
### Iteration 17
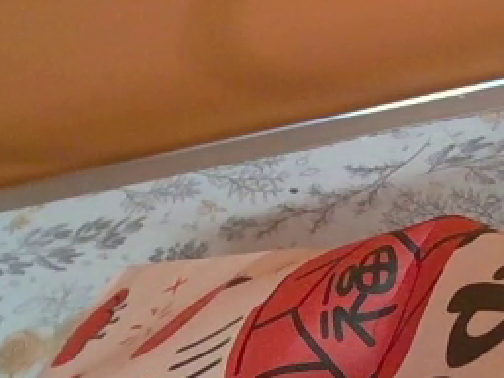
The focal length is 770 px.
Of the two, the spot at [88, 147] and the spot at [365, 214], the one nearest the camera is the spot at [365, 214].
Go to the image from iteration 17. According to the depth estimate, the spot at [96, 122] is 51.9 centimetres from the camera.

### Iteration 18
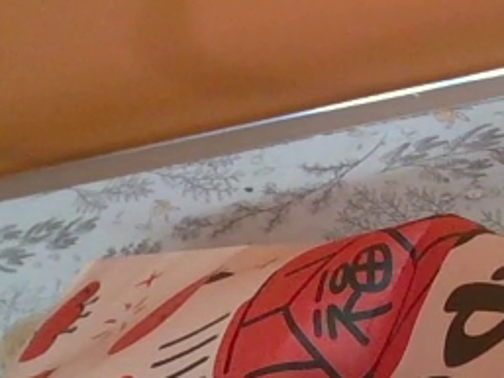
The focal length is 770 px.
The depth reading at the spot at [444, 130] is 41.9 centimetres.
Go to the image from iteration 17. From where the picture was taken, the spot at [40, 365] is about 42.1 centimetres away.
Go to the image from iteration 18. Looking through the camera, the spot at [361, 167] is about 42.1 centimetres away.
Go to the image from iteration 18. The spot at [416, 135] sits 42.2 centimetres from the camera.
